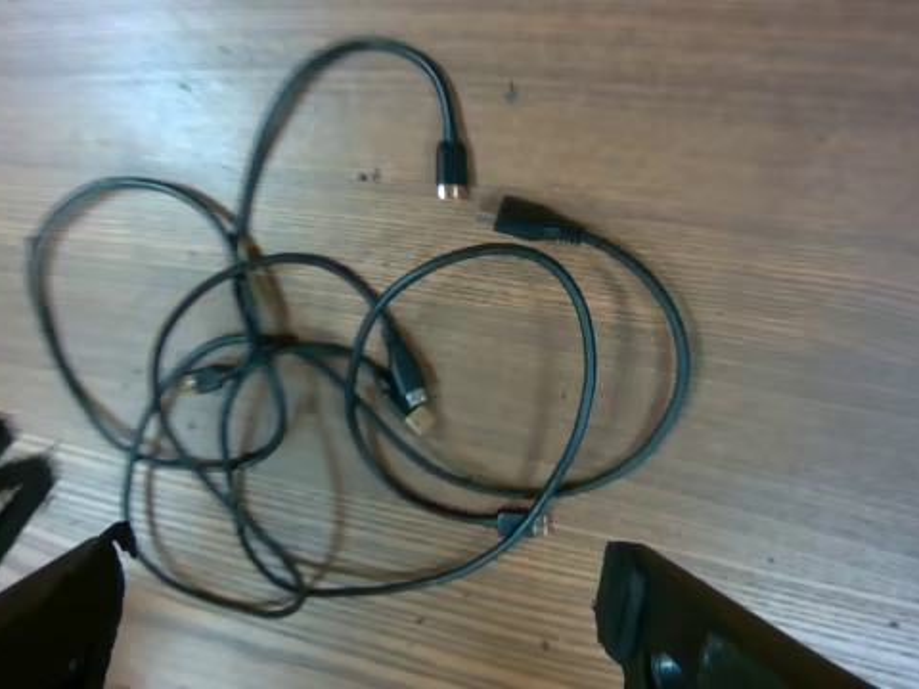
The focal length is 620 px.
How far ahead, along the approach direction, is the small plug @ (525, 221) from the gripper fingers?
22.7 cm

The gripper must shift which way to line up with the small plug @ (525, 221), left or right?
right

